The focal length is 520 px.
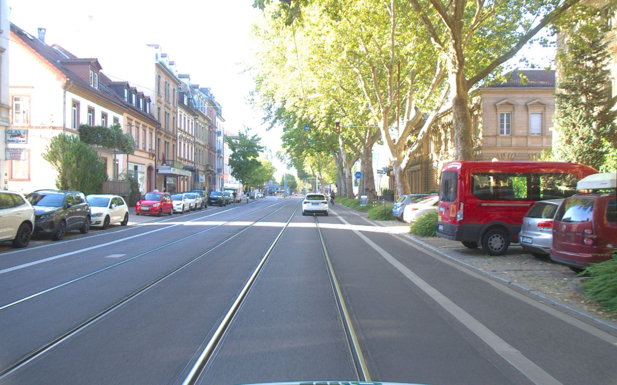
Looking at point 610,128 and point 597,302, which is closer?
point 597,302

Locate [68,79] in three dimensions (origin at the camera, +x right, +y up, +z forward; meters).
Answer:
(-15.67, 6.75, 33.25)

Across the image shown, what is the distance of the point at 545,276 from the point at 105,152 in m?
36.0

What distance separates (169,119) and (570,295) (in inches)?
2297

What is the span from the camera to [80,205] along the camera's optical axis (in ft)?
66.5

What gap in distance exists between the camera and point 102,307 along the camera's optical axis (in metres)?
6.90

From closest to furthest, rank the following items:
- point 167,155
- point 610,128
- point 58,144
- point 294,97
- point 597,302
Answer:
point 597,302 < point 610,128 < point 58,144 < point 294,97 < point 167,155

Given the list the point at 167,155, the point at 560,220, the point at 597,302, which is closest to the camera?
the point at 597,302

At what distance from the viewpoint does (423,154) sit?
69.0 m

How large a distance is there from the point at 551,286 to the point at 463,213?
473 cm

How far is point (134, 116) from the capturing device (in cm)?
4791

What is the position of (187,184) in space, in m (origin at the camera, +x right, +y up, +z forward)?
(-17.65, 0.62, 72.52)

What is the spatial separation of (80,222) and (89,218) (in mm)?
1154

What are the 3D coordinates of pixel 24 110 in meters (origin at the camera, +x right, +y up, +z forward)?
(-18.59, 4.82, 33.40)

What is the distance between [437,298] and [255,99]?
145ft

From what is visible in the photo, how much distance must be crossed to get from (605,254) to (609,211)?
30.1 inches

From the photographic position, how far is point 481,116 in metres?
46.9

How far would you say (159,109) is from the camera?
189 feet

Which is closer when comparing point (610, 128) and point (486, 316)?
point (486, 316)

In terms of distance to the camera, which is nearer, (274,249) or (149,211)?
(274,249)

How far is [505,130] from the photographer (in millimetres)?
53935

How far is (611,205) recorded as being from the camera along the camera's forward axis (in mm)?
9860

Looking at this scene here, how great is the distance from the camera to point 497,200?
14.0 meters
